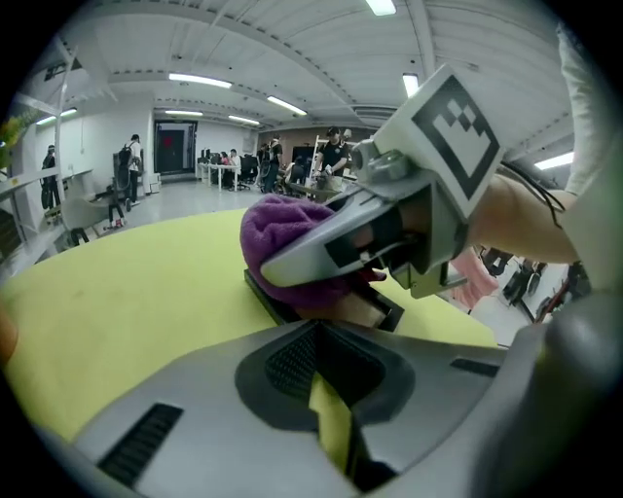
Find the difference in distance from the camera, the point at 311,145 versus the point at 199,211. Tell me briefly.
From the viewpoint, the point at 311,145 is farther than the point at 199,211 by approximately 2.00m.
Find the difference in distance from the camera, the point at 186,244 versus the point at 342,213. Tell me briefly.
From the viewpoint, the point at 186,244 is farther than the point at 342,213 by approximately 0.08m.
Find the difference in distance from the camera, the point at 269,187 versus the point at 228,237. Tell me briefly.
From the viewpoint, the point at 269,187 is farther than the point at 228,237 by approximately 3.96m.
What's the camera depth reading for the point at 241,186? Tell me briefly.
The range from the camera to the point at 241,186 is 4.44m.
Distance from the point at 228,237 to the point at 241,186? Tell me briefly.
Measured point to point, the point at 241,186 and the point at 228,237 are 5.20m apart.
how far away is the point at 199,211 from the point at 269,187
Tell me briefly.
distance from the point at 269,187 to the point at 199,211 is roughly 2.40m
